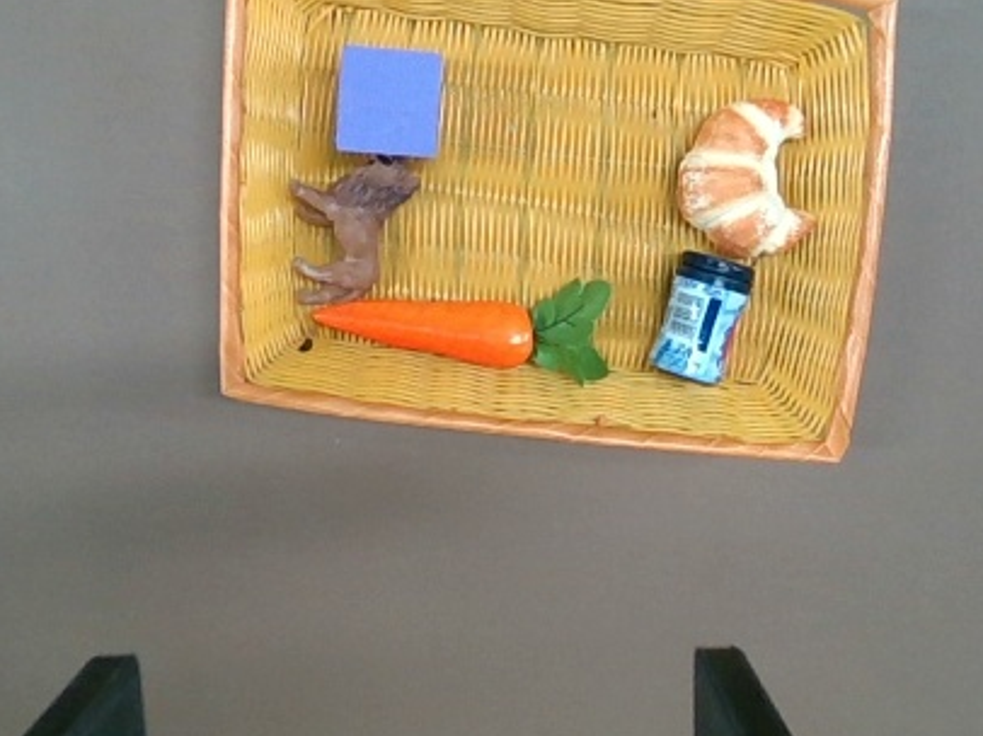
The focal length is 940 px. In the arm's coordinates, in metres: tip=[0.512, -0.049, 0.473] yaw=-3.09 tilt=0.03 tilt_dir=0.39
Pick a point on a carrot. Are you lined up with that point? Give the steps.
Carrot: pixel (487, 332)
Where the gripper would land: (481, 330)
Gap right in the picture ~ 0.004 m
Gap up in the picture ~ -0.002 m
Picture right, in the arm's axes = (cos(yaw), sin(yaw)) = (cos(-3.09), sin(-3.09)) = (-0.999, -0.052)
Picture up, in the arm's axes = (-sin(yaw), cos(yaw)) = (0.052, -0.999)
Move = gap right * picture right + gap up * picture up = 0.004 * (-0.999, -0.052) + (-0.002) * (0.052, -0.999) = (-0.004, 0.002) m
Goal = tip + move = (0.512, -0.049) + (-0.004, 0.002) = (0.508, -0.047) m
Distance to move = sqrt((-0.004)**2 + 0.002**2) = 0.004 m
Lined up (within 0.02 m)? 0.004 < 0.02, so yes
